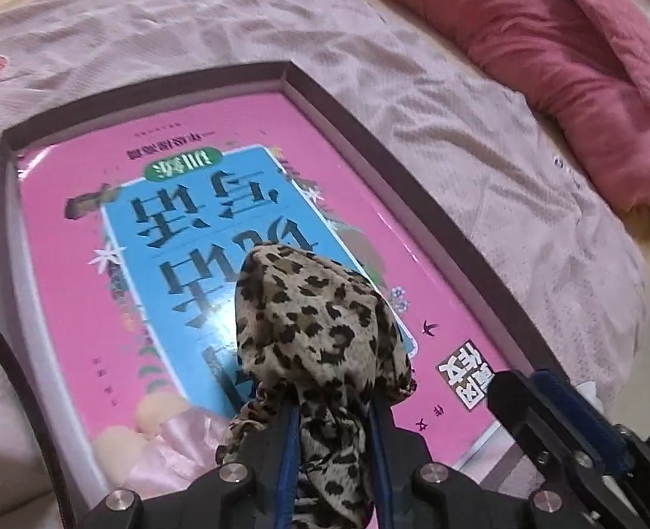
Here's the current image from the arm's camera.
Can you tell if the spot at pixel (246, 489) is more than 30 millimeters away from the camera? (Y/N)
Y
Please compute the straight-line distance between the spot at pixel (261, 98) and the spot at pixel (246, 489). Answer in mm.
The distance is about 276 millimeters.
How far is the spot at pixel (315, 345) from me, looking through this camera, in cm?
10.5 centimeters, roughly.
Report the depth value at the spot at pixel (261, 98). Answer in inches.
Around 10.9 inches.
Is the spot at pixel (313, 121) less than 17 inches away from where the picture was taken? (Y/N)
Y
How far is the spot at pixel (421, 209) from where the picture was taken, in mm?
It's roughly 226 millimeters from the lens.
